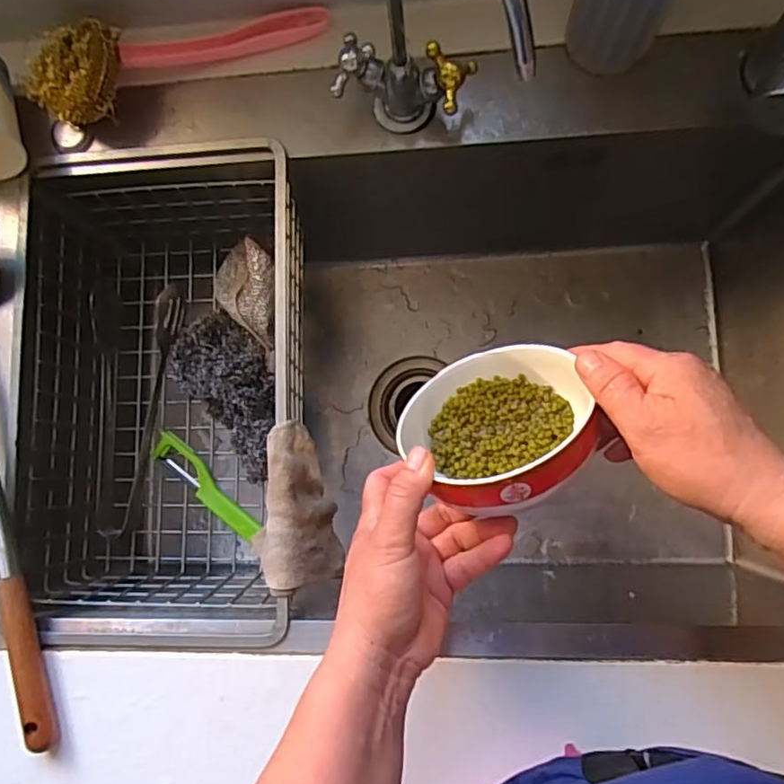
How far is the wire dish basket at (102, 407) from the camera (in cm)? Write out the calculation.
Endpoints: (156, 151), (156, 650)
Physical size: about 42.2 cm
Size in the image = 650 - 151 = 499 px
Focal length: about 610 px
Distance = focal length * physical size / size in the image = 610 * 42.2 / 499 = 51.6 cm
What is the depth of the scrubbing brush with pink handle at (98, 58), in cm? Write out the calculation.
Endpoints: (45, 111), (320, 6)
Physical size: about 22.3 cm
Size in the image = sqrt((320 - 45)^2 + (111 - 6)^2) = 294 px
Distance = focal length * physical size / size in the image = 610 * 22.3 / 294 = 46.3 cm
